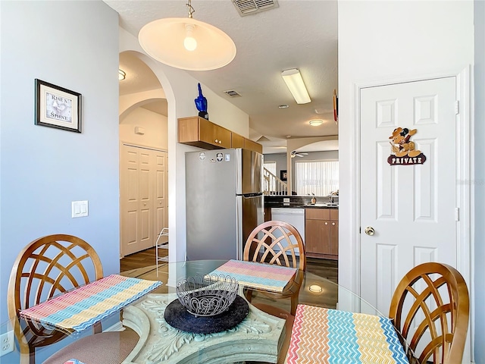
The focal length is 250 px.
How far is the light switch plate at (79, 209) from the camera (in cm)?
178.1
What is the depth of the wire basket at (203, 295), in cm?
106.0
